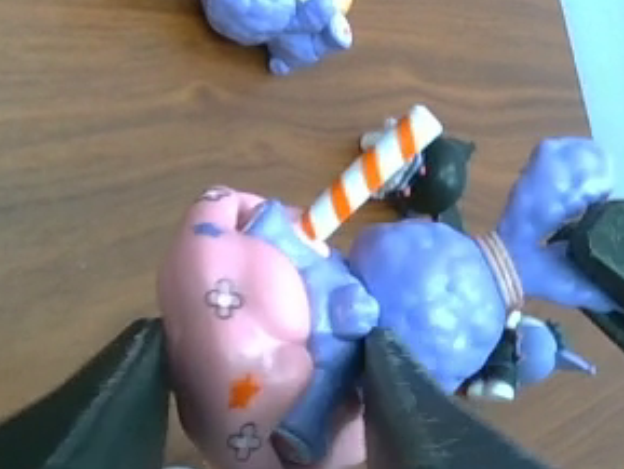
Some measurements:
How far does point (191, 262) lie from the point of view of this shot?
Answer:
Along the camera's viewing axis, point (191, 262) is 0.140 m out.
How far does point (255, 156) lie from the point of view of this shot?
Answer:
Along the camera's viewing axis, point (255, 156) is 0.322 m out.
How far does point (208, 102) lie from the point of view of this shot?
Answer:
Along the camera's viewing axis, point (208, 102) is 0.307 m out.
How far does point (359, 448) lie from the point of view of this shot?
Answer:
Along the camera's viewing axis, point (359, 448) is 0.146 m out.
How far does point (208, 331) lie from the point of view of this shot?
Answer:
Along the camera's viewing axis, point (208, 331) is 0.134 m out.
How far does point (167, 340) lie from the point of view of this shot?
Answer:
Along the camera's viewing axis, point (167, 340) is 0.137 m out.
